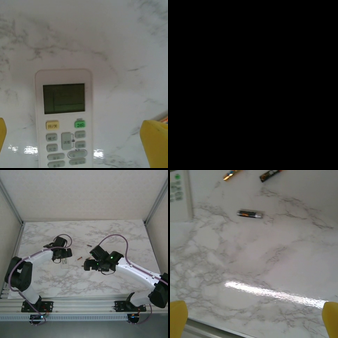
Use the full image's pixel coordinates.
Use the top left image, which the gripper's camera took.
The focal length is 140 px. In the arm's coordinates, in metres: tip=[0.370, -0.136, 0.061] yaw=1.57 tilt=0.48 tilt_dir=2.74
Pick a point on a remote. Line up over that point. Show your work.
Remote: at (63, 119)
Going straight down, the gripper lands at: (66, 112)
Gap right in the image ≈ -0.002 m
Gap up in the image ≈ -0.006 m
Image right, in the arm's axes = (cos(yaw), sin(yaw)) = (cos(1.57), sin(1.57)) = (0.001, 1.000)
Image up, in the arm's axes = (-sin(yaw), cos(yaw)) = (-1.000, 0.001)
Move = gap right × image right + gap up × image up = -0.002 × (0.001, 1.000) + (-0.006) × (-1.000, 0.001) = (0.006, -0.002) m
Target = tip + move = (0.370, -0.136) + (0.006, -0.002) = (0.376, -0.138) m
Length of the move = √(0.006² + (-0.002)²) = 0.006 m
Lined up already (within 0.02 m)? 0.006 < 0.02, so yes
